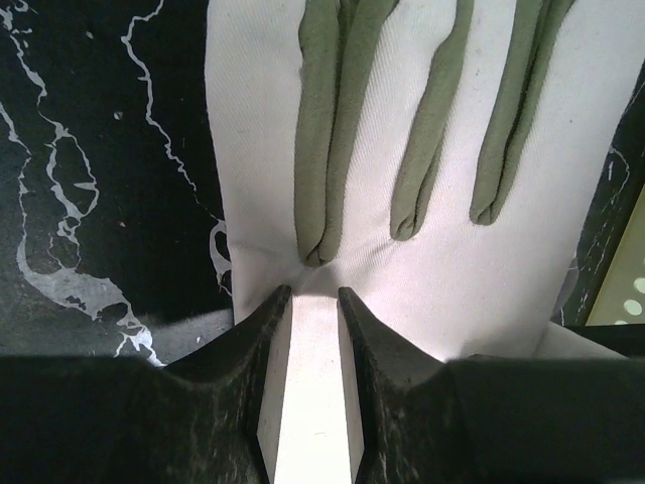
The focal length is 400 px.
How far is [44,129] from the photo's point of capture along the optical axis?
10.4cm

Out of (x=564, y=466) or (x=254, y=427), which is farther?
(x=254, y=427)

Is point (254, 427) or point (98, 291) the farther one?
point (98, 291)

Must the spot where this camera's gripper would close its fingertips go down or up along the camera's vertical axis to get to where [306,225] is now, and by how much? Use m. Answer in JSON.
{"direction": "up", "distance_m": 0.026}

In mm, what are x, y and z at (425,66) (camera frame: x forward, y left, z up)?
(125, -35, 57)

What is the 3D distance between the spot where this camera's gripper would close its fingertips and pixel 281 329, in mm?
34

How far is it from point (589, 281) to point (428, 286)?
145 mm

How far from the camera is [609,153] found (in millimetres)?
199

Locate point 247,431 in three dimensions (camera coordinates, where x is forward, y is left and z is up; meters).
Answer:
(0.066, 0.011, -0.031)

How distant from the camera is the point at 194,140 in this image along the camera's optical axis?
120 mm

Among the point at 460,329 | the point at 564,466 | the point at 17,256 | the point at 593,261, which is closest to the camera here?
the point at 564,466

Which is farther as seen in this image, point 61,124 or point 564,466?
point 61,124

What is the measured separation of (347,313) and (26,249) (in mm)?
95

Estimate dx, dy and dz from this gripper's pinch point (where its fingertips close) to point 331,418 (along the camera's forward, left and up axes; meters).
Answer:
(0.027, -0.008, -0.059)

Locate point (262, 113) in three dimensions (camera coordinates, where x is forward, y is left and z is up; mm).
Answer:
(121, 16, 41)

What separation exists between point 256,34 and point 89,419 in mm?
109

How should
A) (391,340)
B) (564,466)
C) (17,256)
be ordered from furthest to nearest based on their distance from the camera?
(17,256)
(391,340)
(564,466)

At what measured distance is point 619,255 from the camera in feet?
0.77

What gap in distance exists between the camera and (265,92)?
0.12m

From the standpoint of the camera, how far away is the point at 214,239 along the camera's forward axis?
0.14 metres

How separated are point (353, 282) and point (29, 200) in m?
0.11

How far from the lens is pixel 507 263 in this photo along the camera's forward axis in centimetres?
16.8

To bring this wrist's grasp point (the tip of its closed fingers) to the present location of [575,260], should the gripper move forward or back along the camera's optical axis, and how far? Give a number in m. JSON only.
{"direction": "forward", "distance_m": 0.077}

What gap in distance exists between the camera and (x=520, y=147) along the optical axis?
0.15 m

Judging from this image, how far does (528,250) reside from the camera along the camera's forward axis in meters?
0.17

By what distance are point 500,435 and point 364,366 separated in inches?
1.91
